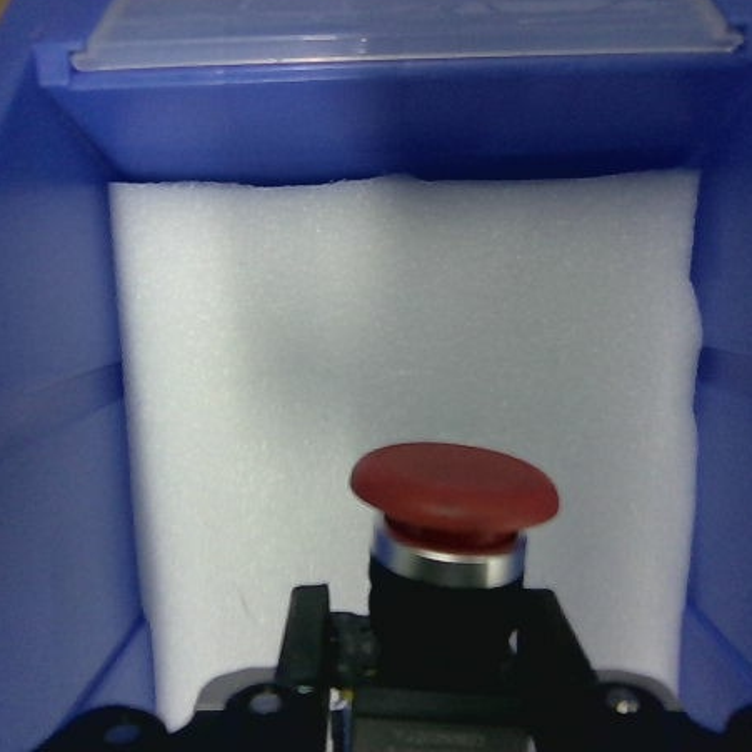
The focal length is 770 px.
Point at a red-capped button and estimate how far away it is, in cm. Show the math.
Position in the image: (454, 497)
Endpoints: (352, 483), (555, 512)
Apparent size = √((555 - 352)² + (512 - 483)²) = 205 px
Physical size ≈ 3.5 cm
Distance = focal length × physical size / apparent size = 770 × 3.5 / 205 = 13.1 cm
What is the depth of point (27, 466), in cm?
17.7
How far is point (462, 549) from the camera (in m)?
0.13
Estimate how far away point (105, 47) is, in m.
0.18
